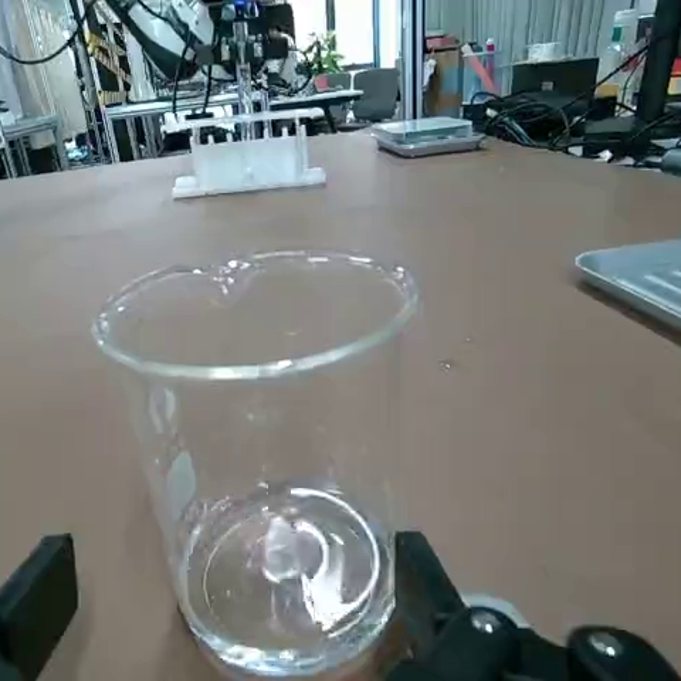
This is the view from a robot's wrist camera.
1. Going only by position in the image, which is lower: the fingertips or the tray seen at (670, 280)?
the fingertips
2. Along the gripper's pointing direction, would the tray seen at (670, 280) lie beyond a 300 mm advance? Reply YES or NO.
NO
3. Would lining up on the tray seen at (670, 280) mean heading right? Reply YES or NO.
YES
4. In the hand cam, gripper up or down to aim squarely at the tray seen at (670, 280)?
up
